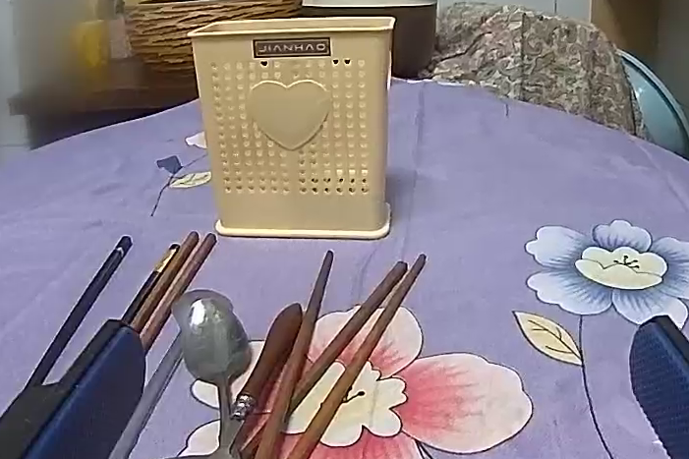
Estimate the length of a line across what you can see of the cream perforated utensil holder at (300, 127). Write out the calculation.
Actual span: about 12.9 cm
Edge pixels: (204, 127), (386, 127)
Apparent span = 386 - 204 = 182 px
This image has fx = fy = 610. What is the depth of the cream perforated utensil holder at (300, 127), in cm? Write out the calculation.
Depth = focal length * actual span / apparent span = 610 * 12.9 / 182 = 43.2 cm
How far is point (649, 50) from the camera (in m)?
1.47
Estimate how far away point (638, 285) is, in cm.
36.1
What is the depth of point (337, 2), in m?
0.96
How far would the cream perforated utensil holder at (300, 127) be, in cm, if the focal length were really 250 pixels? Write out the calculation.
Depth = focal length * actual span / apparent span = 250 * 12.9 / 182 = 17.7 cm
